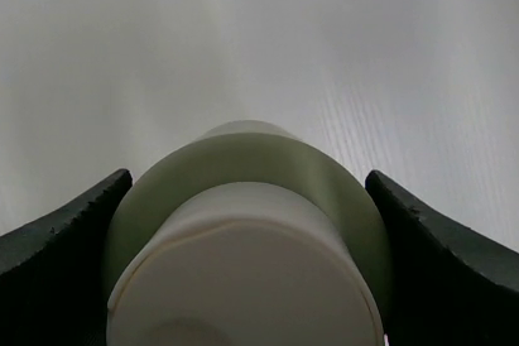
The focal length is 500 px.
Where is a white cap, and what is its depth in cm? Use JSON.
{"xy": [243, 307], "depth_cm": 8.0}
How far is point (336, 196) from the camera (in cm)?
10.9
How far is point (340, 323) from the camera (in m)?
0.081
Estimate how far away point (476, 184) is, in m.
0.384
